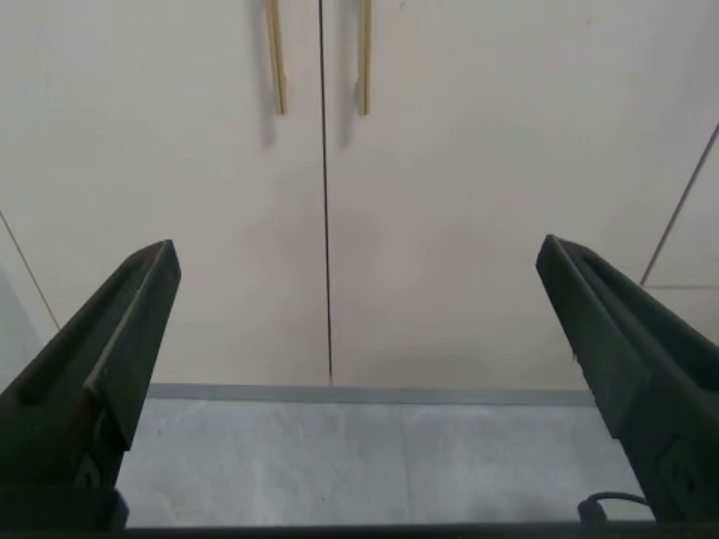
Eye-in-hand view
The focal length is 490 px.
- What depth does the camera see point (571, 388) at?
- ~75.9 cm
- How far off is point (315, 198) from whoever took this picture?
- ~54.2 cm
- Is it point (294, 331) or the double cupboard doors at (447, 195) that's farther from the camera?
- point (294, 331)
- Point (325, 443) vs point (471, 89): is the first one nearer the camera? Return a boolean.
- false
